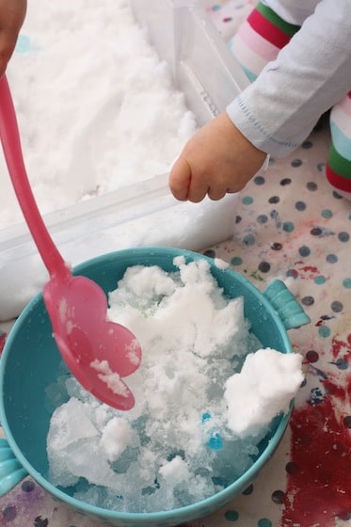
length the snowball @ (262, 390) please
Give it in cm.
7.0
